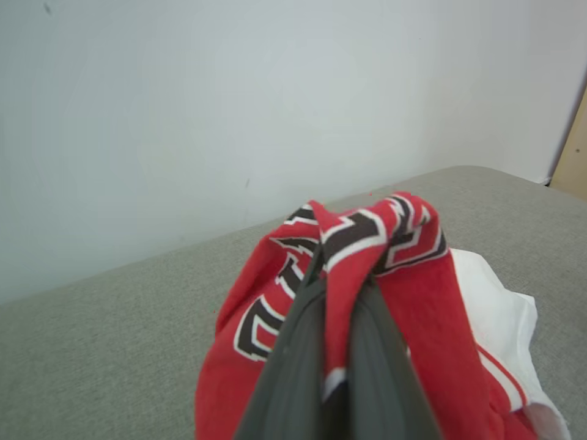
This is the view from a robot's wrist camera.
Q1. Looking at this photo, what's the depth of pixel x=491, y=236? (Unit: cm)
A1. 32.9 cm

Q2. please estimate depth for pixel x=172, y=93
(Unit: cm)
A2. 39.2 cm

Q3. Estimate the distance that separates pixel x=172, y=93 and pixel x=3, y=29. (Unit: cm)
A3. 16.2 cm

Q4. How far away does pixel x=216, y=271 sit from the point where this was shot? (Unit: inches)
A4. 11.7 in

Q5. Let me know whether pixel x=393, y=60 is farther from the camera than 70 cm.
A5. no

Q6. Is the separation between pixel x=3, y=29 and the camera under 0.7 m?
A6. yes

